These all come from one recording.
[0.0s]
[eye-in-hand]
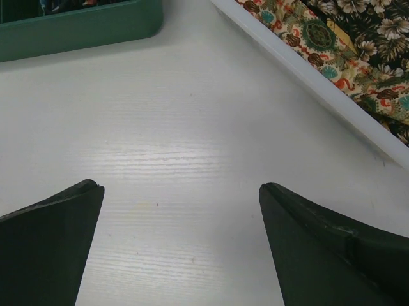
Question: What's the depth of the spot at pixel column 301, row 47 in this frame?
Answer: Roughly 31.0 centimeters

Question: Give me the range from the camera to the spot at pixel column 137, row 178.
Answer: Roughly 33.1 centimeters

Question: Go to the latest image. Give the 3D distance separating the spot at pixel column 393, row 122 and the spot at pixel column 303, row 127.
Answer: Roughly 9.3 centimeters

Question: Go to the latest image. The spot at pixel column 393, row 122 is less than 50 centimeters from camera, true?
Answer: Yes

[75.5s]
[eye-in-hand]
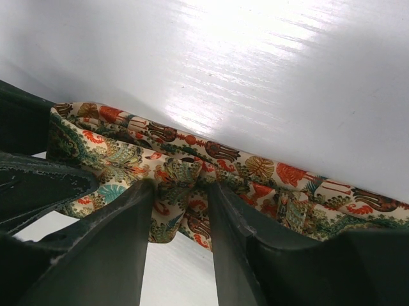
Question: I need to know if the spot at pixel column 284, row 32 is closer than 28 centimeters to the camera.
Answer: Yes

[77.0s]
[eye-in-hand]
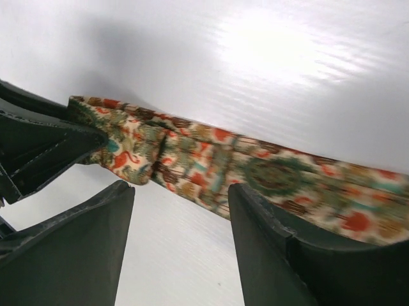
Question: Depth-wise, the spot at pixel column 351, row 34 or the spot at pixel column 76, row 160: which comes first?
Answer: The spot at pixel column 351, row 34

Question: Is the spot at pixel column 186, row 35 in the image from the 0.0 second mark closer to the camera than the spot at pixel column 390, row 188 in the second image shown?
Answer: No

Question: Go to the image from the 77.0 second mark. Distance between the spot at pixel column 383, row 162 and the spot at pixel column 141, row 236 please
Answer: Roughly 21.1 centimeters

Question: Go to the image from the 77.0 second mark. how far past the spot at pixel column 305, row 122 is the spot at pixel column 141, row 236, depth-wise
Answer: Roughly 8.5 centimeters

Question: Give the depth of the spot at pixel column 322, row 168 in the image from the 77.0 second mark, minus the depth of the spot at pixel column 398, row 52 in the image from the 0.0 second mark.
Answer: -10.4 centimeters

